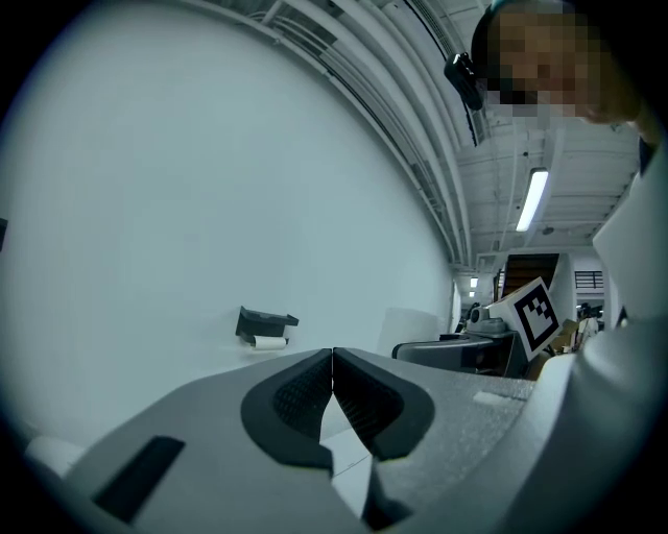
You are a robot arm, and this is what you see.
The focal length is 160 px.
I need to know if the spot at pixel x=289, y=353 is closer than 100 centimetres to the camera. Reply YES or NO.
YES.
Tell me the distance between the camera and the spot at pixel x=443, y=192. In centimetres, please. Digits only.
152.9
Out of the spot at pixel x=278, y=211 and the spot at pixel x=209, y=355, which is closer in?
spot at pixel x=209, y=355
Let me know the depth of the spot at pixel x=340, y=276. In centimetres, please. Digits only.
79.8
